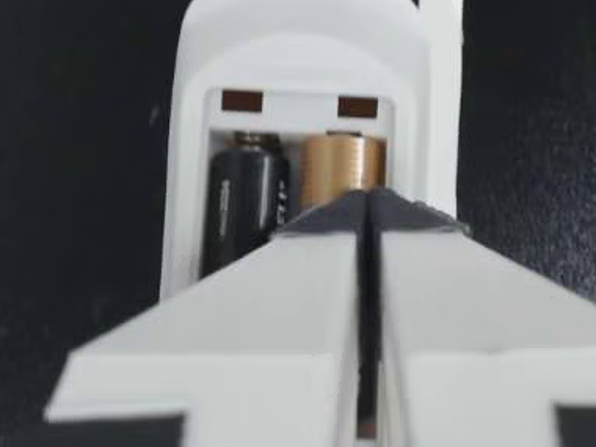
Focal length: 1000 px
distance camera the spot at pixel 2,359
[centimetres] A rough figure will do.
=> Depth: 20cm.
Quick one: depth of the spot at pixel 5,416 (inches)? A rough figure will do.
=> I'd estimate 8in.
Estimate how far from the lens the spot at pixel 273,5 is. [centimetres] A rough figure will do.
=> That's 18cm.
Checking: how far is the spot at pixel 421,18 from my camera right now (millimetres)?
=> That's 197mm.
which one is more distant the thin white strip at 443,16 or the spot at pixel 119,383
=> The thin white strip at 443,16 sits farther back.
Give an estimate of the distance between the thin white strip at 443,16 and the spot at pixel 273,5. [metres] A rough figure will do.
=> About 0.04m, straight-line.
